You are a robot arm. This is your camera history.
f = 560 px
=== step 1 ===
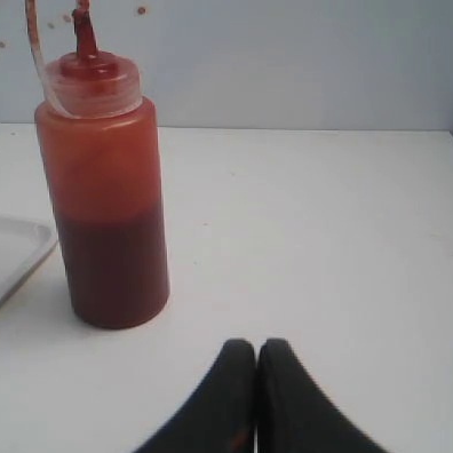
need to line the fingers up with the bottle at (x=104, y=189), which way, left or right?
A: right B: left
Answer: B
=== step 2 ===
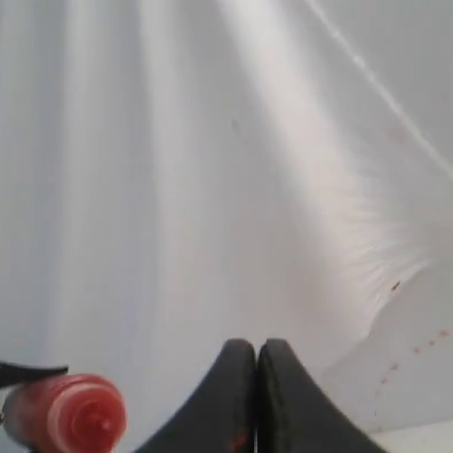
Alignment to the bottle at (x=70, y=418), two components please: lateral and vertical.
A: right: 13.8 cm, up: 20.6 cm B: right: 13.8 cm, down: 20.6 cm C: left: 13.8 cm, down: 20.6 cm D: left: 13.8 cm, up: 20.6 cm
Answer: C
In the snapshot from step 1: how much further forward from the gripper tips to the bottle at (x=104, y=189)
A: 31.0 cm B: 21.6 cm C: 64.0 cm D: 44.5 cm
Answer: B
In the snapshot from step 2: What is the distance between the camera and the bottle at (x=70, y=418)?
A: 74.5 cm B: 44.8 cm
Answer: B
